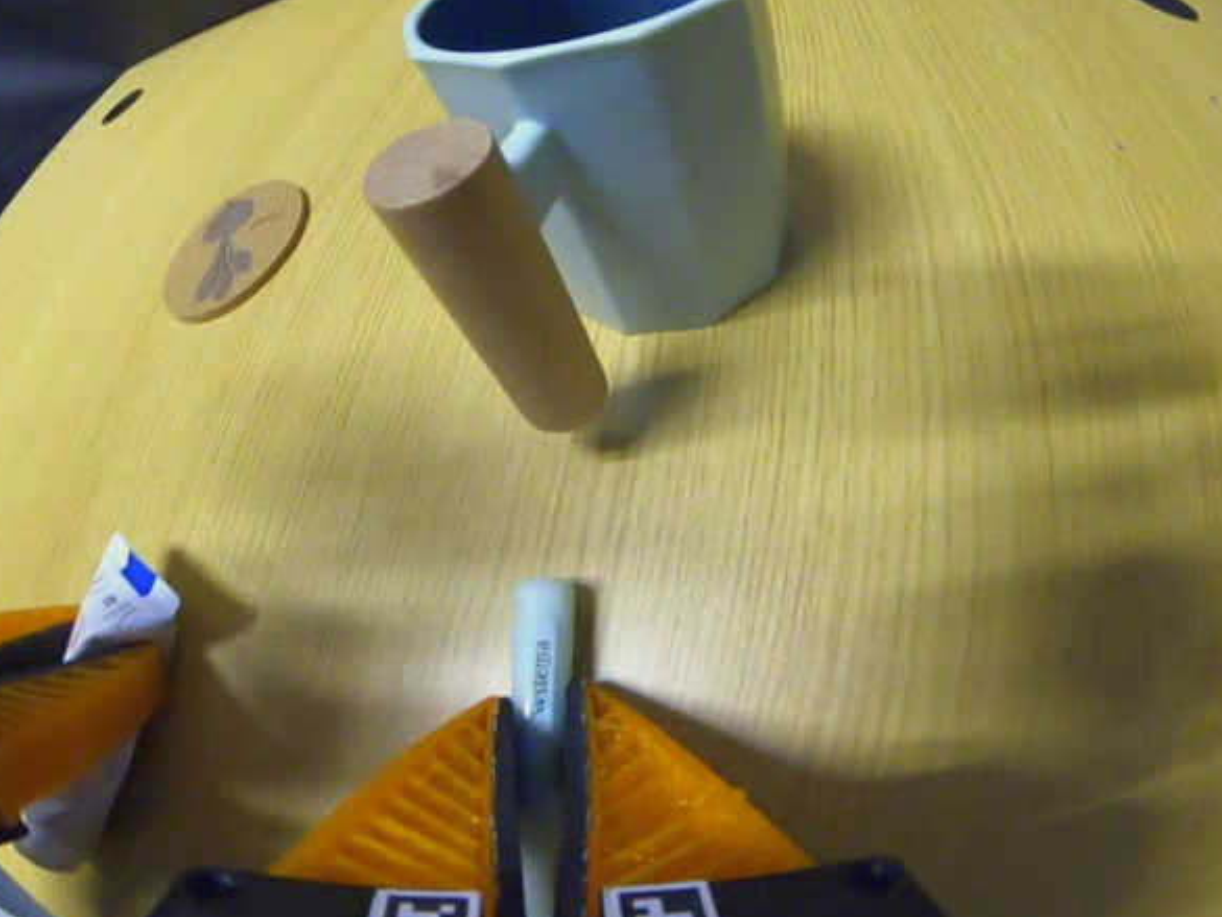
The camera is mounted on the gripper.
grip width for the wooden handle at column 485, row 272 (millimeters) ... 20
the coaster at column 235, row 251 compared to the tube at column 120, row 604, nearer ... tube
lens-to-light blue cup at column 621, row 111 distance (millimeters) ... 107
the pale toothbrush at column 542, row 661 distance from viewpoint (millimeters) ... 139
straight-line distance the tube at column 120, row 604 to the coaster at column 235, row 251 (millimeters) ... 178
